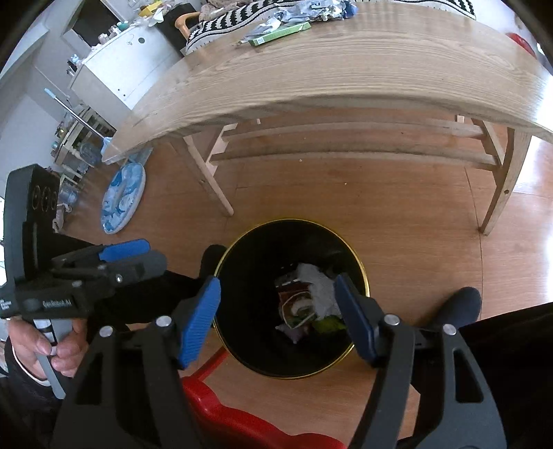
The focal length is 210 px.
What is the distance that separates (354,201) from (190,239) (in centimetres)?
58.2

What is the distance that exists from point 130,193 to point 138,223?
19.7 centimetres

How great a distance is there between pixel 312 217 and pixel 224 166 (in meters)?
0.446

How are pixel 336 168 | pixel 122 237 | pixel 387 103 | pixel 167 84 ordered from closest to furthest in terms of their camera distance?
pixel 387 103 < pixel 167 84 < pixel 336 168 < pixel 122 237

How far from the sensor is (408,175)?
0.523 m

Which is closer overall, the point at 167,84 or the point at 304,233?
the point at 304,233

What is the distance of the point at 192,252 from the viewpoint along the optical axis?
71.8cm

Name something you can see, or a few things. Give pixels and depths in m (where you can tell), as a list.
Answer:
- long wooden table (345, 65): 0.151 m
- crumpled white tissue (319, 286): 0.426 m
- red stool (241, 424)

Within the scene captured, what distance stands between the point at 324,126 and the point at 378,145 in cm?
13.8

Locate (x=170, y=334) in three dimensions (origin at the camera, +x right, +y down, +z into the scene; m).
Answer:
(-0.041, 0.041, 0.065)

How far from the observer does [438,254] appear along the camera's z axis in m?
0.419

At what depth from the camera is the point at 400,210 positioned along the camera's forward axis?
500 millimetres

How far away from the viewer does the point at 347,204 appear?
567mm

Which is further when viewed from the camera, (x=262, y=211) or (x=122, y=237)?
(x=122, y=237)

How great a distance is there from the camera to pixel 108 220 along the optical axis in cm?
98.2

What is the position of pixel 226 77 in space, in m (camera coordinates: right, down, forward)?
(-0.069, -0.202, 0.231)

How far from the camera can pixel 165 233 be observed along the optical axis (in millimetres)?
821

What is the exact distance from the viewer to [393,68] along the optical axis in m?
0.130
